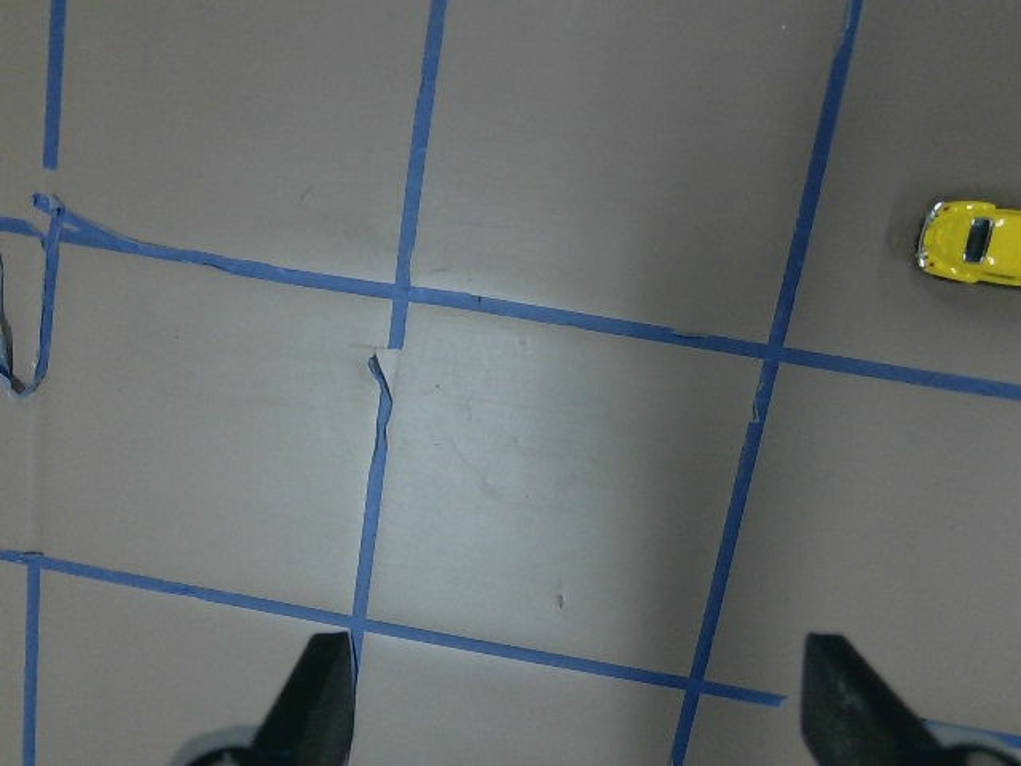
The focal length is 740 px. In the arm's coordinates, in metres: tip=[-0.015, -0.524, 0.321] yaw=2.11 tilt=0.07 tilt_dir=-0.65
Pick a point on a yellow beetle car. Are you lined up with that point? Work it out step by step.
Yellow beetle car: at (969, 243)
Spot straight below the gripper: (571, 402)
Gap right in the image ≈ 0.227 m
Gap up in the image ≈ 0.095 m
Image right, in the arm's axes = (cos(yaw), sin(yaw)) = (cos(2.11), sin(2.11)) = (-0.513, 0.858)
Image up, in the arm's axes = (-sin(yaw), cos(yaw)) = (-0.858, -0.513)
Move = gap right * image right + gap up * image up = 0.227 * (-0.513, 0.858) + 0.095 * (-0.858, -0.513) = (-0.198, 0.146) m
New position = tip + move = (-0.015, -0.524) + (-0.198, 0.146) = (-0.213, -0.378) m
Length of the move = sqrt((-0.198)^2 + 0.146^2) = 0.246 m
Lined up (within 0.02 m)? 0.246 >= 0.02, so no
